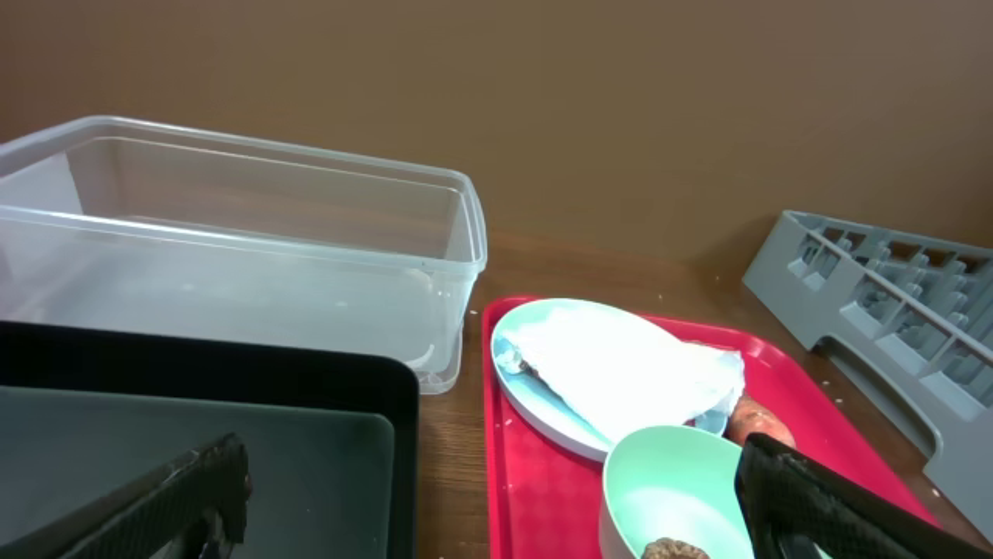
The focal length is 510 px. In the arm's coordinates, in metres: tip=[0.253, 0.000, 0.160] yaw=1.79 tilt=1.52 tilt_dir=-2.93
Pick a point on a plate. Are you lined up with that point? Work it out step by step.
Plate: at (536, 402)
Going straight down, the gripper lands: below the image
Gap right in the image ≈ 0.061 m
Gap up in the image ≈ 0.200 m
Image right, in the arm's axes = (cos(yaw), sin(yaw)) = (cos(1.79), sin(1.79)) = (-0.217, 0.976)
Image up, in the arm's axes = (-sin(yaw), cos(yaw)) = (-0.976, -0.217)
Move = gap right * image right + gap up * image up = 0.061 * (-0.217, 0.976) + 0.200 * (-0.976, -0.217) = (-0.208, 0.016) m
Goal = tip + move = (0.253, 0.000) + (-0.208, 0.016) = (0.045, 0.016) m
Length of the move = sqrt((-0.208)^2 + 0.016^2) = 0.209 m
Lined up (within 0.02 m)? 0.209 >= 0.02, so no
